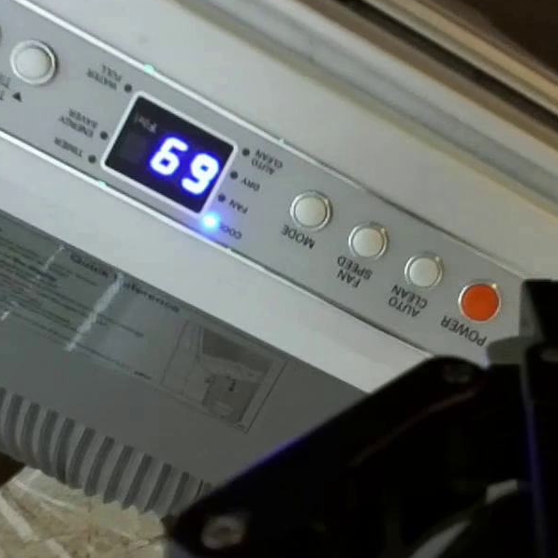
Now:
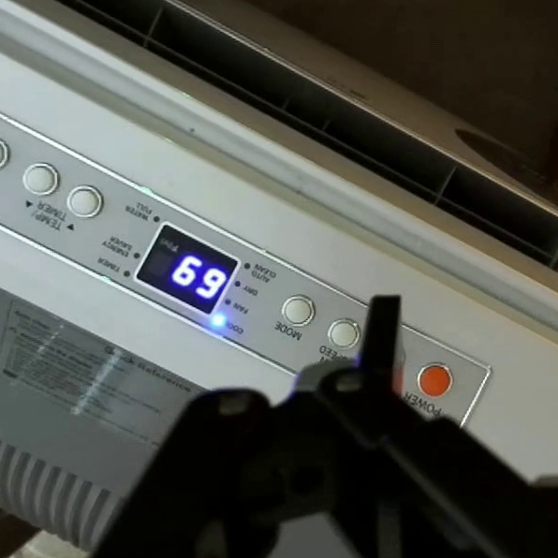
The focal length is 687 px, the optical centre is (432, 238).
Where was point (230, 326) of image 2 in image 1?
[225, 229]
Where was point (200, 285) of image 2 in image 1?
[187, 175]
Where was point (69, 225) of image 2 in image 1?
[15, 93]
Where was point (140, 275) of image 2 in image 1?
[110, 162]
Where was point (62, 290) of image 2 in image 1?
[10, 179]
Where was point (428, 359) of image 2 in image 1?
[472, 277]
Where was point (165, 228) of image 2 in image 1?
[139, 101]
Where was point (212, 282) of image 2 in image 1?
[201, 172]
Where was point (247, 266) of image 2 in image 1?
[246, 152]
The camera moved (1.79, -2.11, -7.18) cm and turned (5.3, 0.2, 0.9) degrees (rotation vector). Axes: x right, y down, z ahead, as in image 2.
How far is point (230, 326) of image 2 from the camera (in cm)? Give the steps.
In image 1: (225, 229)
Lens distortion: small
With the camera's turn undone = (225, 229) rotated by (-5.3, -0.2, -0.9) degrees = (222, 296)
Disparity in y = 296 - 326 = -30 px
Pixels from centre = 296 - 238 = 58 px
Depth = (focal length · move down - pixels from centre · move ahead) / disparity = (687 · (-2.11) - 58 · (-7.18)) / (-30) = (-1449.57 - (-416.44)) / (-30) = -1033.13 / (-30) = 34.4 cm
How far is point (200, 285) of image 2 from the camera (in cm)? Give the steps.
In image 1: (187, 175)
Lens distortion: small
With the camera's turn undone = (187, 175) rotated by (-5.3, -0.2, -0.9) degrees = (185, 243)
Disparity in y = 243 - 285 = -42 px
Pixels from centre = 243 - 238 = 5 px
Depth = (focal length · move down - pixels from centre · move ahead) / disparity = (687 · (-2.11) - 5 · (-7.18)) / (-42) = (-1449.57 - (-35.9)) / (-42) = -1413.67 / (-42) = 33.7 cm
